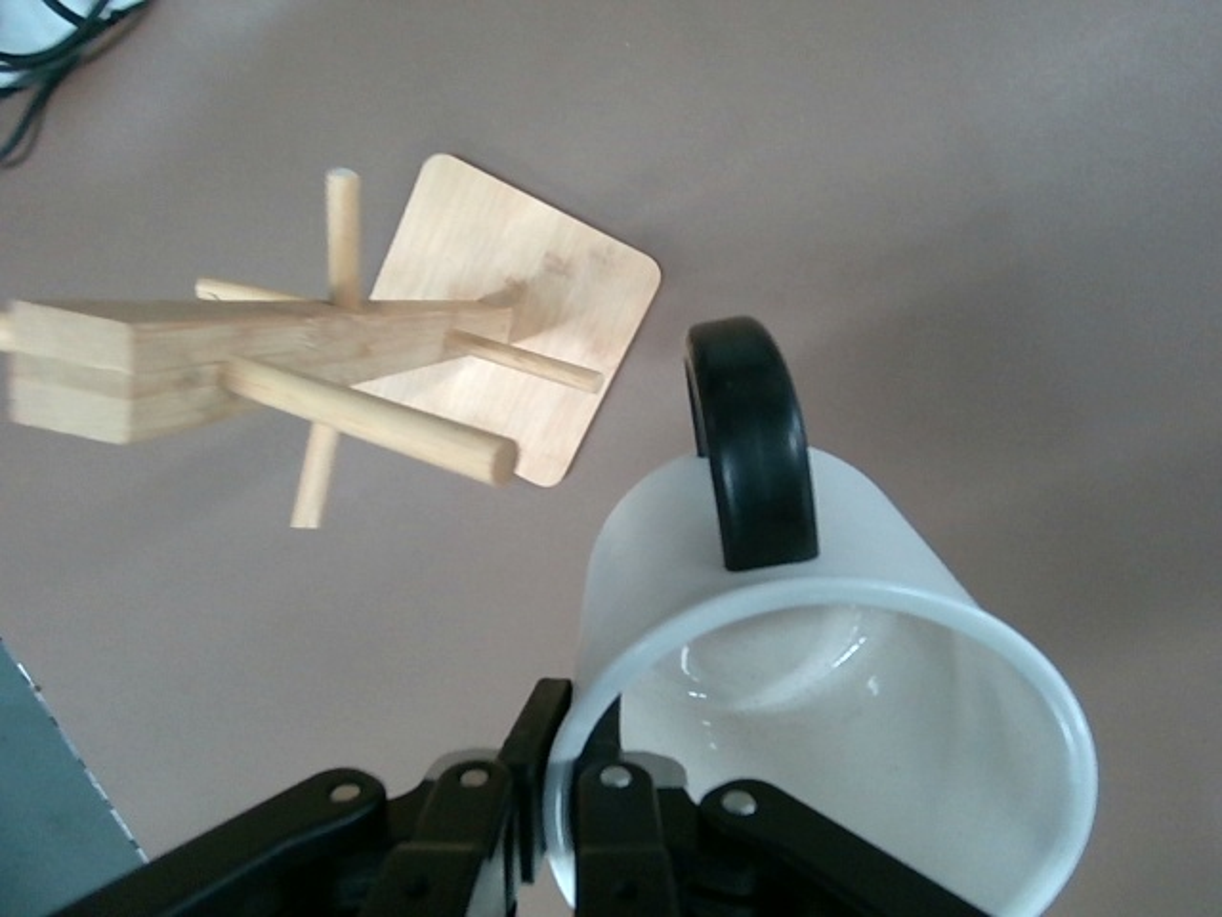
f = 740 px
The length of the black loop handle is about four centimetres.
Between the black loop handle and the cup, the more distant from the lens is the cup.
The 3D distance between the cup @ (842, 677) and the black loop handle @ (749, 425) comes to eleven centimetres.
